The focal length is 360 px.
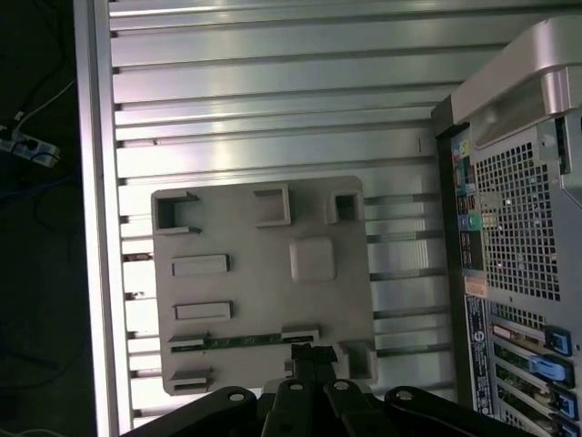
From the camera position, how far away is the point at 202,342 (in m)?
0.340

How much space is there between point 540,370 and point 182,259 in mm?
308

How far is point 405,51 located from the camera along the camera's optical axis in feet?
1.271

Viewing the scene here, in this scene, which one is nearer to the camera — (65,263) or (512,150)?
(512,150)

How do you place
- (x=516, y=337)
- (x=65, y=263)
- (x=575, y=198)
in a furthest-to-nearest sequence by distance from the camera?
1. (x=65, y=263)
2. (x=516, y=337)
3. (x=575, y=198)

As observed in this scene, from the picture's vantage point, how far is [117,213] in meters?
0.375

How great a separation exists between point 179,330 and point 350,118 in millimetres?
282

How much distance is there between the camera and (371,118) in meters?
0.383

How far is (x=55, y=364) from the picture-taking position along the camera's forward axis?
1.179 metres

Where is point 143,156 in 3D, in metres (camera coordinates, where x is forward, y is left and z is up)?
(0.377, 0.154, 0.071)

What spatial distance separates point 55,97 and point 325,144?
122.7cm

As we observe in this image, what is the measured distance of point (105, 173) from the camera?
14.77 inches

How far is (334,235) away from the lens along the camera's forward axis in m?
0.372

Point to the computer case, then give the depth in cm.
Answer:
(519, 228), 27.0 cm

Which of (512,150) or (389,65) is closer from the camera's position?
(512,150)

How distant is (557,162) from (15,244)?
1453 millimetres

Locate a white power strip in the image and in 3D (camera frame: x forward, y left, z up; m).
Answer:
[19,147], at (1.179, 0.893, 0.254)

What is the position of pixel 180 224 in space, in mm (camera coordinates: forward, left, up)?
(368, 111, -1)

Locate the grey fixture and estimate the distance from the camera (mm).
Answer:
(264,273), 367 mm

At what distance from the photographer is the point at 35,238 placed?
1190mm
